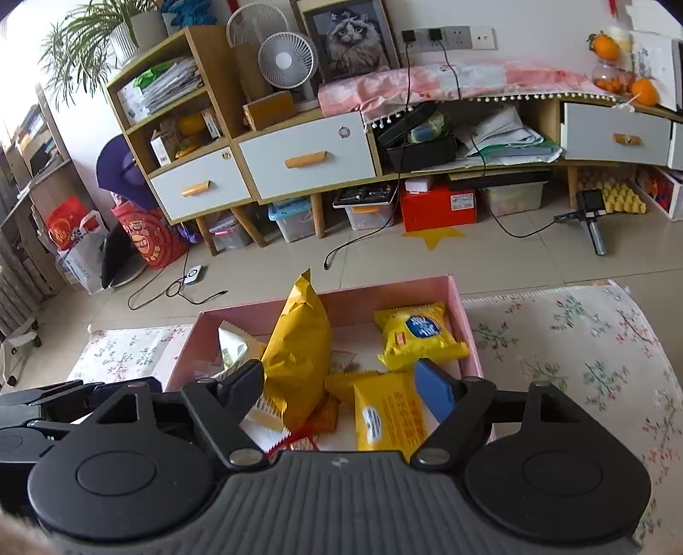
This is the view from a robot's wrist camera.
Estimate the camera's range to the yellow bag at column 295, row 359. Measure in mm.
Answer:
roughly 210 mm
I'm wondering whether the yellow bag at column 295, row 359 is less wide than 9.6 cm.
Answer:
yep
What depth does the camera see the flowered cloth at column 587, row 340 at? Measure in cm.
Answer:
roughly 21.4 cm
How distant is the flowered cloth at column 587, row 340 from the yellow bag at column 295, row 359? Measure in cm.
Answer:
roughly 24.8 cm
